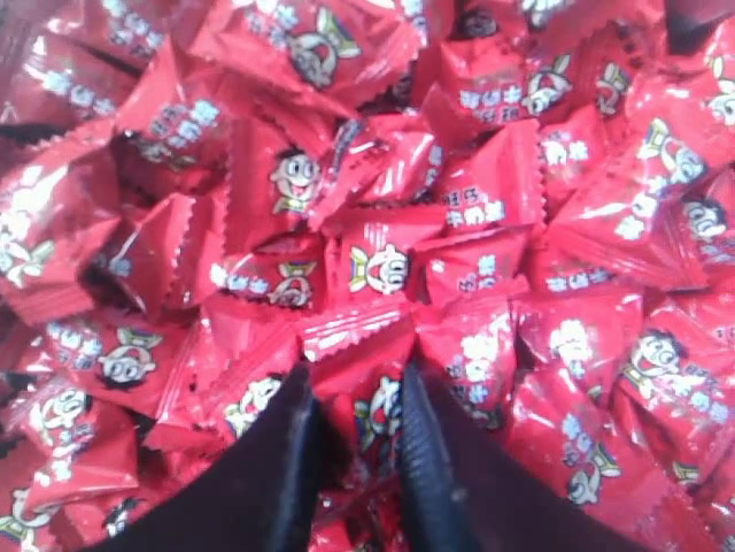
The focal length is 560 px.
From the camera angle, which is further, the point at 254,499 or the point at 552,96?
the point at 552,96

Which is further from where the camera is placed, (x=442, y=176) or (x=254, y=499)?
(x=442, y=176)

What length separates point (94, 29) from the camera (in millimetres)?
114

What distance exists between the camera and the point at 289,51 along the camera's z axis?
0.106m

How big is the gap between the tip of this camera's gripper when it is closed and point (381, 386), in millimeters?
19

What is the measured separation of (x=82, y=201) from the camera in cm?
11.8

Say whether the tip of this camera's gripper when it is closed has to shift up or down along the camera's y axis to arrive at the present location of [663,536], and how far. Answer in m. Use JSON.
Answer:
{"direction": "down", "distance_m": 0.035}

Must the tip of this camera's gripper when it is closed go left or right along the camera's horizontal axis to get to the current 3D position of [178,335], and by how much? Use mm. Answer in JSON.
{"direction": "left", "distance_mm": 45}

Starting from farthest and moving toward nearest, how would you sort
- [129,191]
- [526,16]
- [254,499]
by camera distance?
[129,191] → [526,16] → [254,499]

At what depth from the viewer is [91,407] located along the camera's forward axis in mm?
133

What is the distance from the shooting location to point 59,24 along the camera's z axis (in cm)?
11.3

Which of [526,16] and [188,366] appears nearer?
[526,16]

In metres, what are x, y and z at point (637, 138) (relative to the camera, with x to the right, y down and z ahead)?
(0.057, -0.024, 0.120)

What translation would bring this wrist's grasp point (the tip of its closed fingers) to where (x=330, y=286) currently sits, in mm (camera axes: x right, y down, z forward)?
(-8, -23, 15)

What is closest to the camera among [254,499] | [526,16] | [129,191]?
[254,499]

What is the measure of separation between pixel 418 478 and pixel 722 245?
0.337 ft

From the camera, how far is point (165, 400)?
13.9 centimetres

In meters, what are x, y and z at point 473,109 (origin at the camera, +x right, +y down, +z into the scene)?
(0.025, -0.032, 0.129)

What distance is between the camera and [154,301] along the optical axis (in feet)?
0.430

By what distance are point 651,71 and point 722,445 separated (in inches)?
3.39

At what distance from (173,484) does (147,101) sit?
90 mm

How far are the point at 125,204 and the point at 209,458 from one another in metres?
0.065

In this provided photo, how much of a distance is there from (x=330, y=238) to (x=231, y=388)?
0.132 ft

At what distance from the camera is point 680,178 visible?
11.7 cm

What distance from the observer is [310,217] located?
0.125 metres

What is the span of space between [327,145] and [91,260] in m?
0.054

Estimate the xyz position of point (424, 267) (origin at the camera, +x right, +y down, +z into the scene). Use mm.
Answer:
(14, 4, 132)
